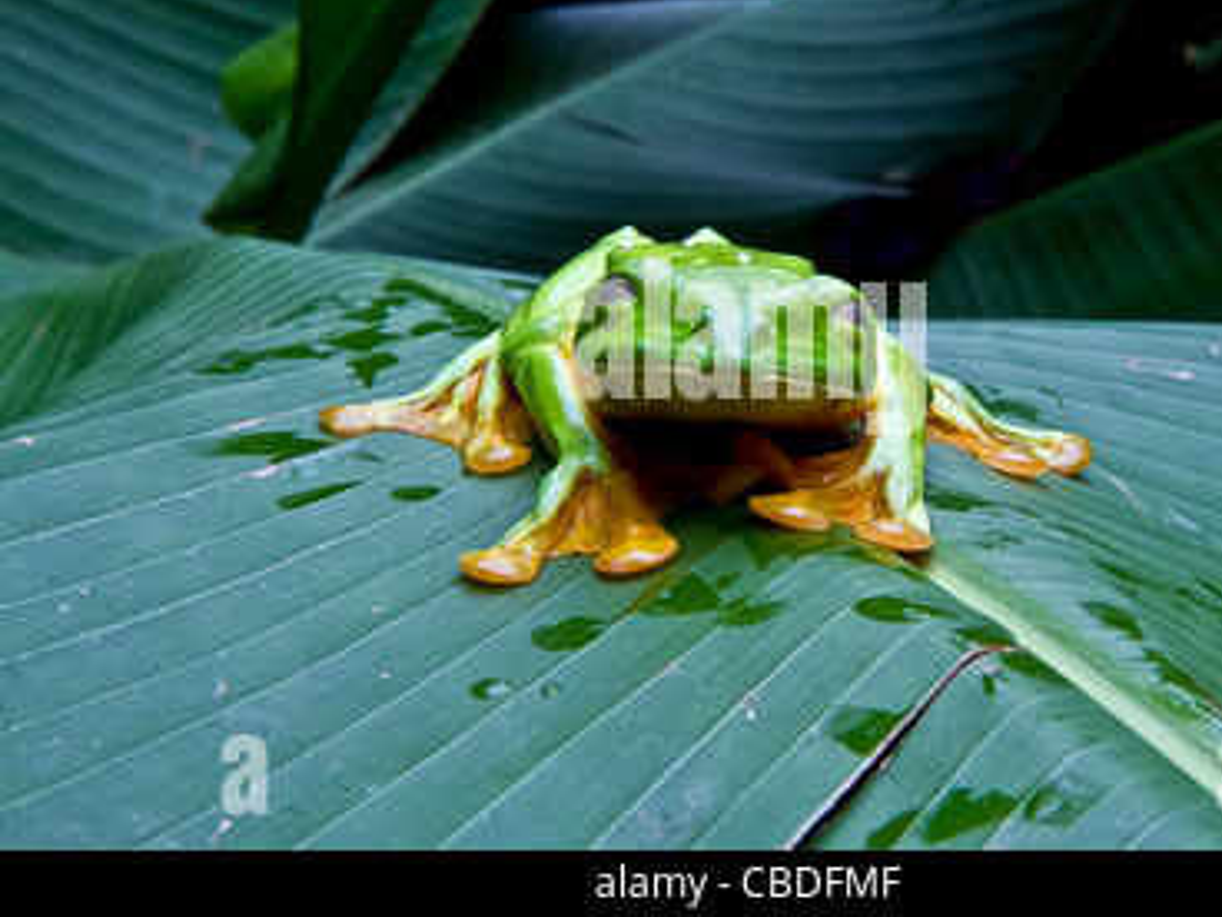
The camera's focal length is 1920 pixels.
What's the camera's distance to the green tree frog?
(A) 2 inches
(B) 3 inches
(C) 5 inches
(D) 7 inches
D
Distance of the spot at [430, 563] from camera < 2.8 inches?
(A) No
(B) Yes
A
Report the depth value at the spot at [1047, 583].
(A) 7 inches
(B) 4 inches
A
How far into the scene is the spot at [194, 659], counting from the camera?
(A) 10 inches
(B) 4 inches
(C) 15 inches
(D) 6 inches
D
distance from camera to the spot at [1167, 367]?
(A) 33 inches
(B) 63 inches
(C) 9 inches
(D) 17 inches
C
